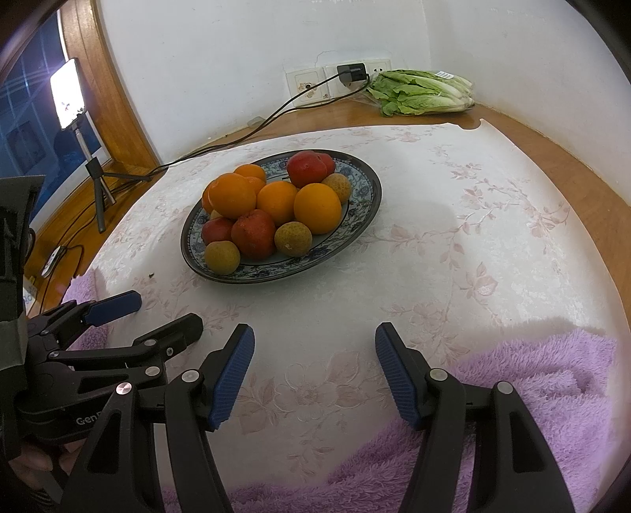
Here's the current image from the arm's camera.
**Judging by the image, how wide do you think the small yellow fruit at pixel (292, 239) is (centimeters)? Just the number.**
2.5

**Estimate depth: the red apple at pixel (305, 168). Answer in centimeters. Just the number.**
17.6

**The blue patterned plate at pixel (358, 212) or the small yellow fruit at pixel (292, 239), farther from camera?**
blue patterned plate

